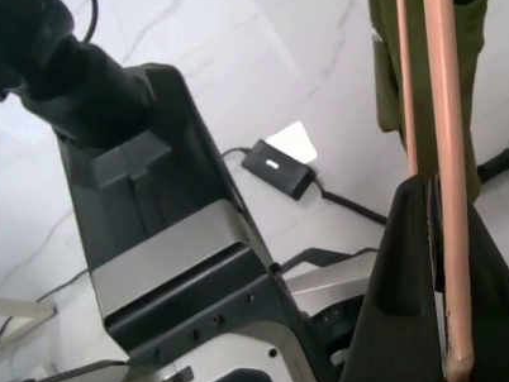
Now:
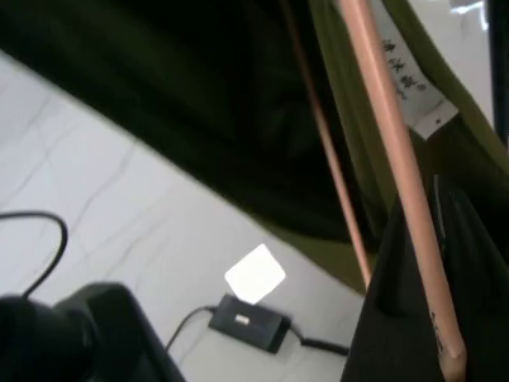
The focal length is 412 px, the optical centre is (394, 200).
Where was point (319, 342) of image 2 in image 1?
[339, 197]
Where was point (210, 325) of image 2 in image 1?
[243, 164]
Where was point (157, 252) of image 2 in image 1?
[202, 91]
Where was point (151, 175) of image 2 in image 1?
[202, 15]
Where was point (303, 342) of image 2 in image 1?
[324, 194]
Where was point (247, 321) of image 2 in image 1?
[276, 167]
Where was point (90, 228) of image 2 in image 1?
[144, 55]
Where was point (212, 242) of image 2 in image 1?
[253, 90]
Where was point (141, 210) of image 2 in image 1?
[190, 49]
